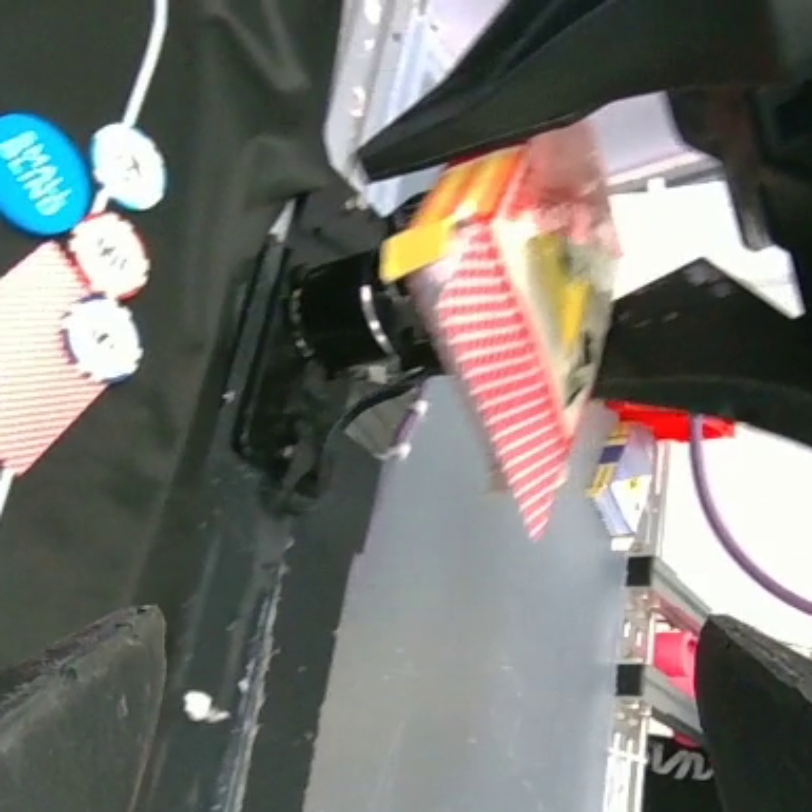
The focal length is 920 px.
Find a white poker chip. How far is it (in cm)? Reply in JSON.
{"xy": [104, 346], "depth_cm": 41.4}
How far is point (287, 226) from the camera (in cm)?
51.6
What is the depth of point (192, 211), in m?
0.462
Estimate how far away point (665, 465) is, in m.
0.951
